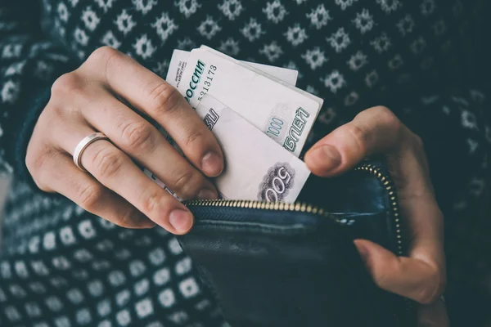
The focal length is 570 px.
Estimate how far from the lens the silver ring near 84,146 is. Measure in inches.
From where the picture was taken, the silver ring near 84,146 is about 11.4 in away.
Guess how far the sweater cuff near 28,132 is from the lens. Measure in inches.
From the lens, the sweater cuff near 28,132 is about 13.1 in away.
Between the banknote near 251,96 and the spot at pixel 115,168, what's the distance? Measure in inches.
A string stretched from the banknote near 251,96 to the spot at pixel 115,168 would measure 3.1 in.
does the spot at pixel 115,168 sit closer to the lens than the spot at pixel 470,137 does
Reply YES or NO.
YES
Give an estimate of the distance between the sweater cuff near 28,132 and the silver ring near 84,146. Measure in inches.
The distance of the sweater cuff near 28,132 from the silver ring near 84,146 is about 2.5 in.
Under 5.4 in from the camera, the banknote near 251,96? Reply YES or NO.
NO
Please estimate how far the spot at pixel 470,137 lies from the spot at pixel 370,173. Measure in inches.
distance from the spot at pixel 470,137 to the spot at pixel 370,173 is roughly 3.6 in
